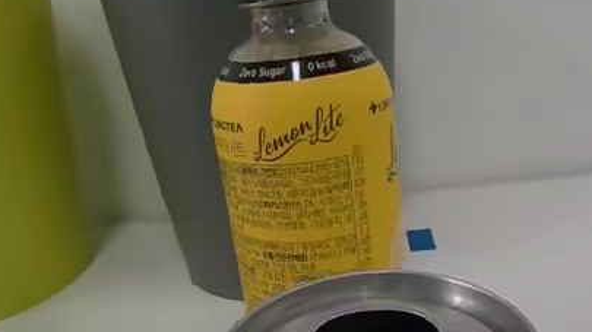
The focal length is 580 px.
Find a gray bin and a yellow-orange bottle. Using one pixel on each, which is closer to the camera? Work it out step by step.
Gray bin: at (170, 10), depth: about 30.7 cm
Yellow-orange bottle: at (304, 130), depth: about 17.4 cm
Comparison: 17.4 < 30.7
Answer: yellow-orange bottle
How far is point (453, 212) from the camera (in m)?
0.48
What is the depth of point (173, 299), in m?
0.40
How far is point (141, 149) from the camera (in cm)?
52.6
